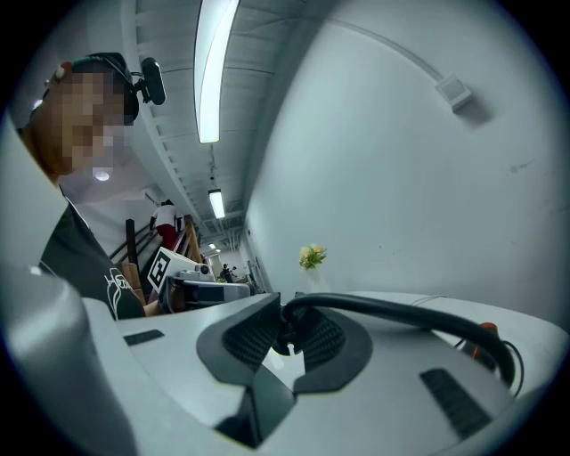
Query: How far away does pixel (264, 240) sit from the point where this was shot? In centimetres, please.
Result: 223
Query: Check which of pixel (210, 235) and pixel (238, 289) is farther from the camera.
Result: pixel (210, 235)
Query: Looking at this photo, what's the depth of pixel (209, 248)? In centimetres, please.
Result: 368
